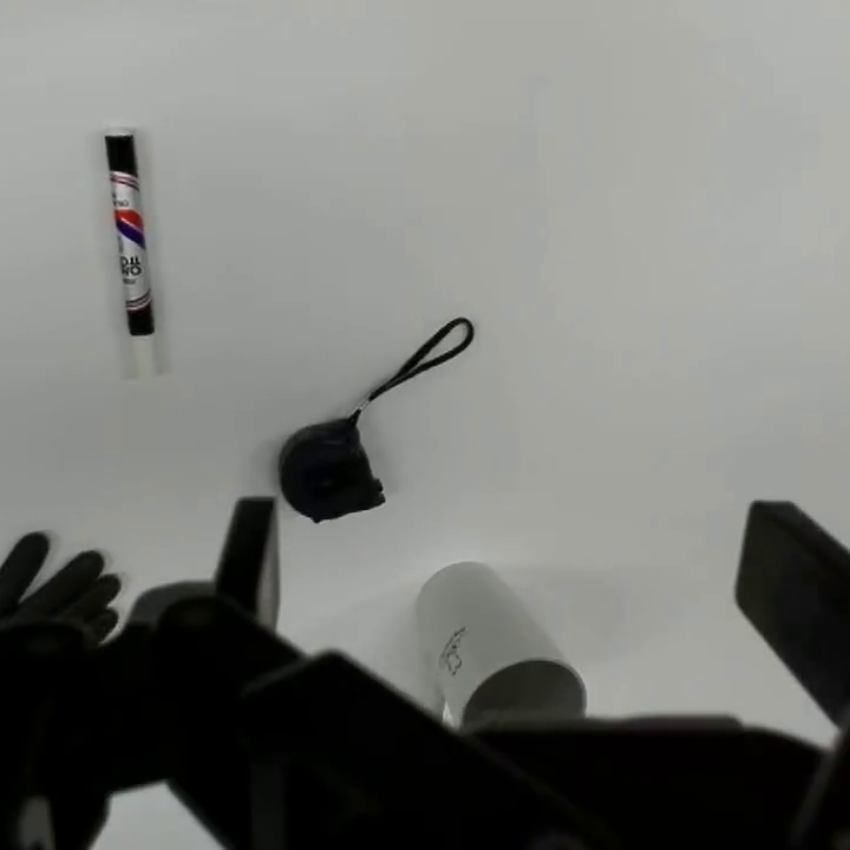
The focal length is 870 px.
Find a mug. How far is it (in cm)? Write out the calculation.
Location: (484, 627)
Endpoints: (429, 674), (544, 630)
Apparent size = sqrt((544 - 429)^2 + (674 - 630)^2) = 123 px
Real size: about 8.1 cm
Distance = focal length * real size / apparent size = 870 * 8.1 / 123 = 57.3 cm
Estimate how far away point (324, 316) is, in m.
0.55
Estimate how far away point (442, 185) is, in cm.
53.7
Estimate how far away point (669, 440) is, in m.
0.64
